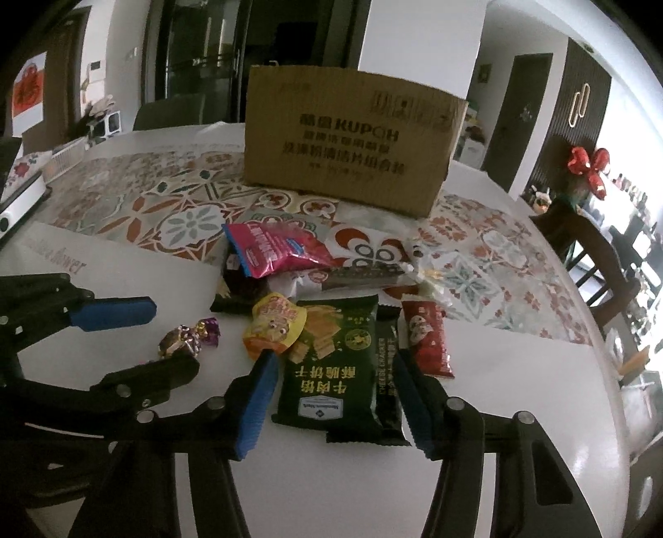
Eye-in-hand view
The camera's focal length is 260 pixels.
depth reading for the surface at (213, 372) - 12.7 centimetres.
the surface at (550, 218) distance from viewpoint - 48.3 centimetres.
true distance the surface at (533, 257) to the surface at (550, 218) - 36.7 centimetres.
